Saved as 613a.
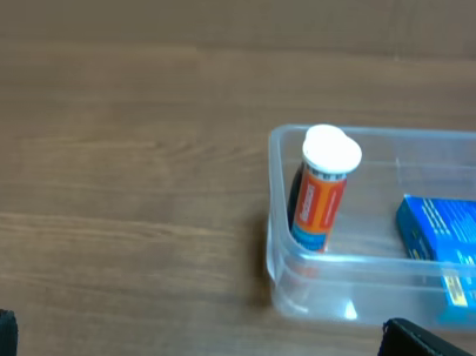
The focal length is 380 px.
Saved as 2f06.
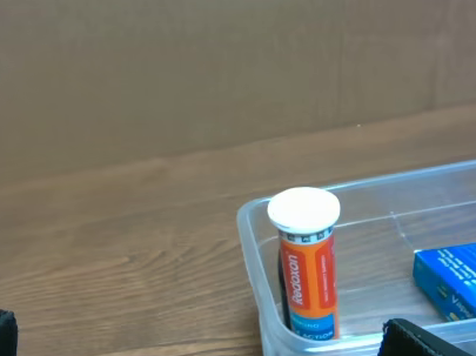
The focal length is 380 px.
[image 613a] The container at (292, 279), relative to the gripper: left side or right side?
right
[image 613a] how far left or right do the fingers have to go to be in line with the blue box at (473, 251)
right by 21.8 cm
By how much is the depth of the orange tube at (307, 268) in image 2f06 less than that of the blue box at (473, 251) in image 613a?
11.3 cm
